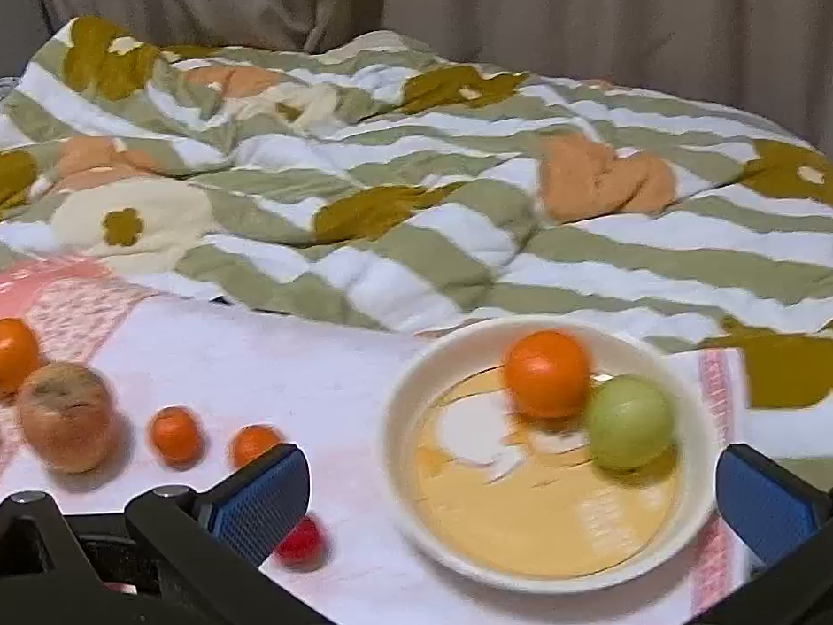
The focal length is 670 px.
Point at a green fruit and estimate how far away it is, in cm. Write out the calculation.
Location: (629, 421)
Endpoints: (631, 374), (631, 473)
Span in the image = 473 - 374 = 99 px
Real span: about 5.7 cm
Depth = focal length * real span / span in the image = 670 * 5.7 / 99 = 38.6 cm
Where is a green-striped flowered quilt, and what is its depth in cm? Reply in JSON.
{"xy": [411, 212], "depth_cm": 88.0}
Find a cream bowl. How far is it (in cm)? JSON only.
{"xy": [411, 477], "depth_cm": 37.0}
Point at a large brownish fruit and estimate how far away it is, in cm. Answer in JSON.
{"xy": [65, 415], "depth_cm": 32.8}
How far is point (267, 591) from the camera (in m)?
0.066
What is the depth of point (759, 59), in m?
1.374
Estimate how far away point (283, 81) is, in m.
1.207
